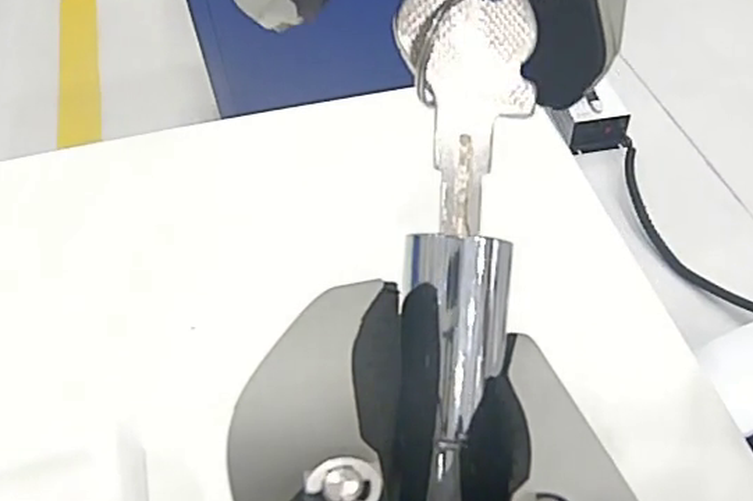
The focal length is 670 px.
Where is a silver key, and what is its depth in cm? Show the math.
Position in the image: (464, 43)
Edges: (416, 84), (529, 84)
Size in the image = 529 - 416 = 113 px
True size ≈ 2.0 cm
Distance from the camera = focal length × true size / size in the image = 670 × 2.0 / 113 = 11.9 cm
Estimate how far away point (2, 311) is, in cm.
48.9
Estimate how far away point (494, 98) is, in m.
0.12
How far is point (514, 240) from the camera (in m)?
0.54
